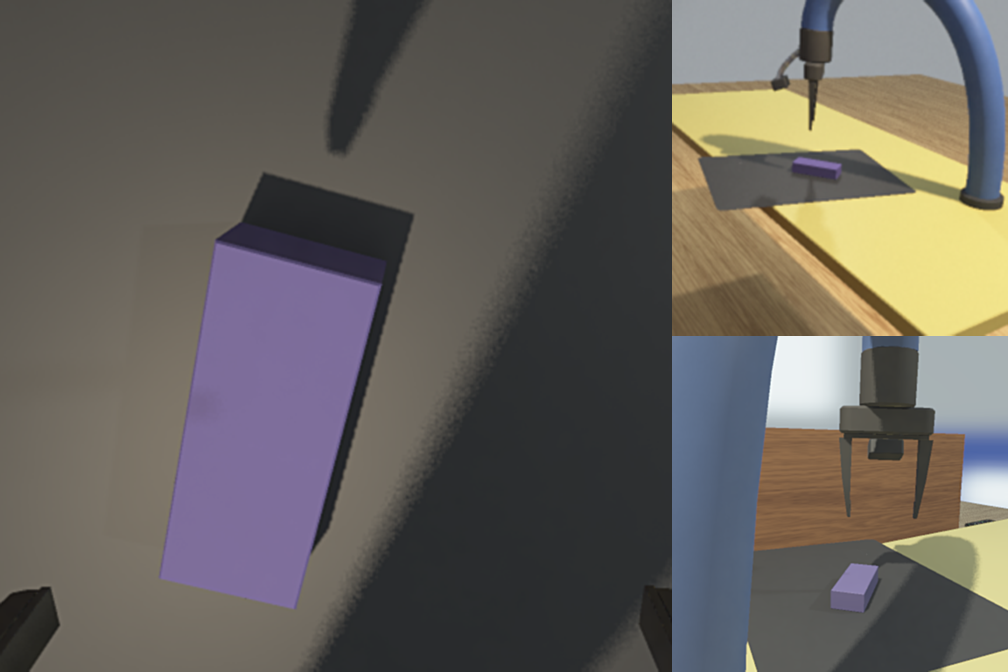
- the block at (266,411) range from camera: 175 mm.
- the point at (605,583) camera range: 209 mm.
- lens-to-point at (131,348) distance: 201 mm.
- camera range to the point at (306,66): 167 mm.
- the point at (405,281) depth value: 183 mm.
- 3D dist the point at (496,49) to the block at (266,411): 108 mm.
